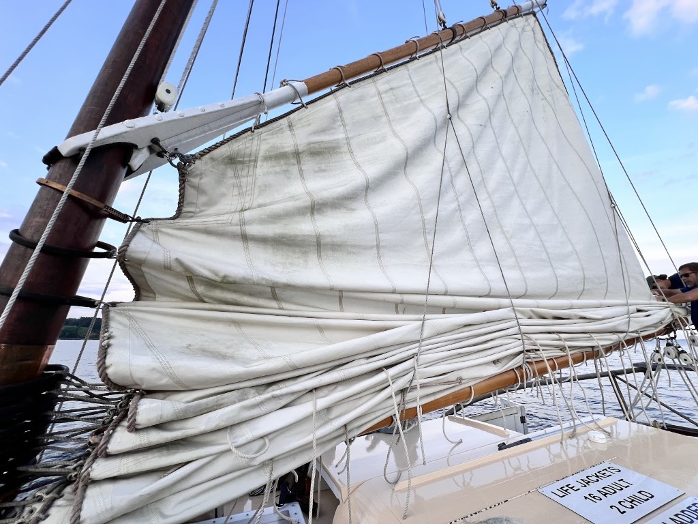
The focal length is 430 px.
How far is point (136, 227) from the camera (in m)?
1.60
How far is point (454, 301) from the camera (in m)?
1.94
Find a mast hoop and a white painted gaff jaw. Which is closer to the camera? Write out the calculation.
Mast hoop: pixel (64, 250), depth ≈ 146.7 cm
White painted gaff jaw: pixel (183, 127), depth ≈ 173.5 cm
Depths: 146.7 < 173.5
Answer: mast hoop
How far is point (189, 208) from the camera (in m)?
1.80
